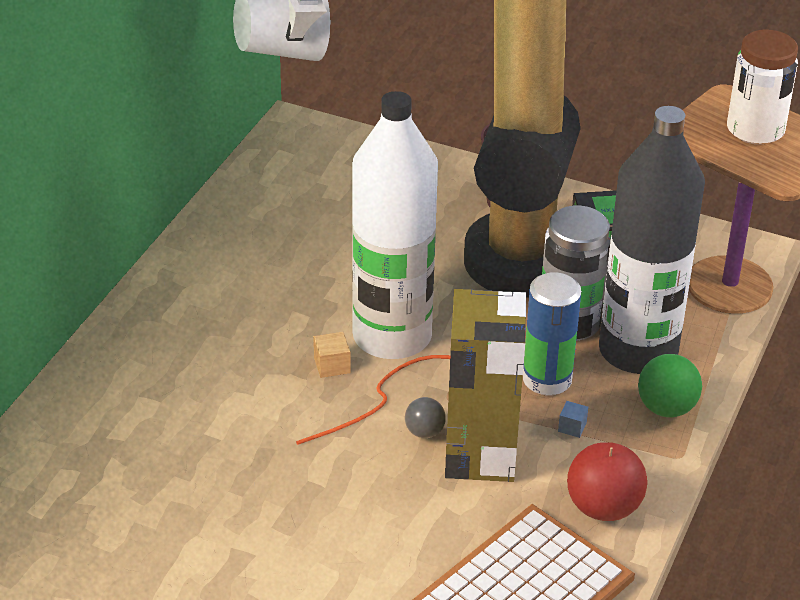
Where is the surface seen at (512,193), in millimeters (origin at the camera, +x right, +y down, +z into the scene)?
(123, -116, 2009)

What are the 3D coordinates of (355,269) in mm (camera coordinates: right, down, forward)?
(-47, -32, 1963)

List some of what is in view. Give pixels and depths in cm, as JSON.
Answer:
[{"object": "jar", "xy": [763, 87], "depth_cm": 191.4}]

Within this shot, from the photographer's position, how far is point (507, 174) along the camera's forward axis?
6.542 feet

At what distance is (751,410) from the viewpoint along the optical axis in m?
2.928

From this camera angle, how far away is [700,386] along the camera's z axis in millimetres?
1921

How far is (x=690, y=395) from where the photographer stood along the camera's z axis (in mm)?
1910

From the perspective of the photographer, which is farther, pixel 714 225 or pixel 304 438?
pixel 714 225

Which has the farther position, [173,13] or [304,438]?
[173,13]

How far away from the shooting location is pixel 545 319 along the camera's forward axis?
74.72 inches

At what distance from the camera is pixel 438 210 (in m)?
2.213

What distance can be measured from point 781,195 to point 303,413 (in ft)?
1.794

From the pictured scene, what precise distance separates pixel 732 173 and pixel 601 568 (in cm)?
45.0

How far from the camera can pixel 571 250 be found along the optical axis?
195.3cm

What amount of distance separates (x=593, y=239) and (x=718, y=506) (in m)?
0.945

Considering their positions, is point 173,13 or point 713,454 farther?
point 173,13

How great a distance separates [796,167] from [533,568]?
1.707 feet

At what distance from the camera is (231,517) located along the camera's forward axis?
6.005 feet
